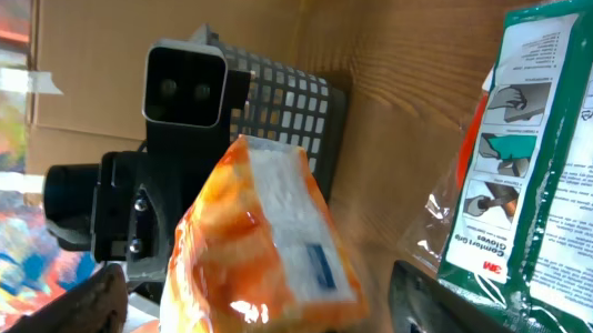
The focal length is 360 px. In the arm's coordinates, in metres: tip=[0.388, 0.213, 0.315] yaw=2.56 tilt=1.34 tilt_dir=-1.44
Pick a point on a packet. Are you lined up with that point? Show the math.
Packet: pixel (524, 264)
Spot straight below the gripper: (250, 293)
Error right in the picture ≈ -0.118 m (as if seen from straight overhead; perspective puts the point's pixel right of the landing spot)
Error up in the picture ≈ 0.032 m
Picture right, in the arm's axes = (cos(yaw), sin(yaw)) = (cos(2.56), sin(2.56)) = (-0.836, 0.549)
Picture up, in the arm's axes = (-sin(yaw), cos(yaw)) = (-0.549, -0.836)
Move = error right × picture right + error up × picture up = -0.118 × (-0.836, 0.549) + 0.032 × (-0.549, -0.836) = (0.081, -0.092) m
New position = tip + move = (0.388, 0.213) + (0.081, -0.092) = (0.469, 0.121) m
Distance to move = √(0.081² + (-0.092)²) = 0.123 m
Lined up (within 0.02 m)? 0.123 ≥ 0.02, so no
